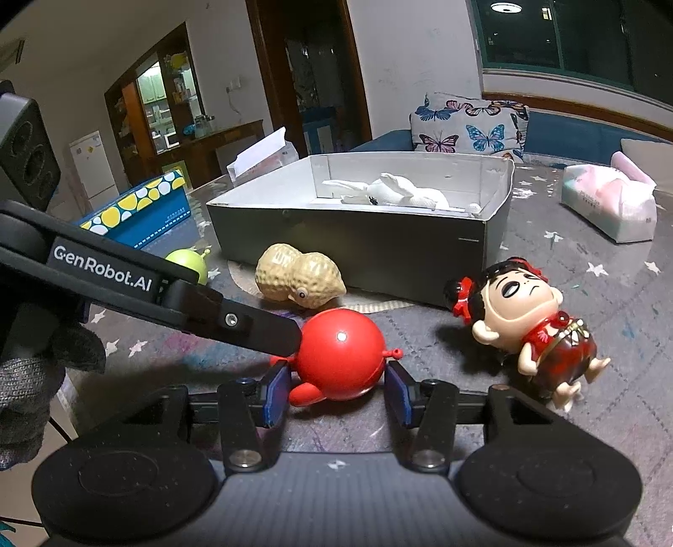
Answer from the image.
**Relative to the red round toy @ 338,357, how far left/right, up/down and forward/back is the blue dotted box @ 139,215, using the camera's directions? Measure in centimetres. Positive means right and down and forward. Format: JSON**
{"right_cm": -33.7, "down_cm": -15.6, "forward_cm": 31.7}

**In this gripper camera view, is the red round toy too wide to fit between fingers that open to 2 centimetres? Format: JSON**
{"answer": true}

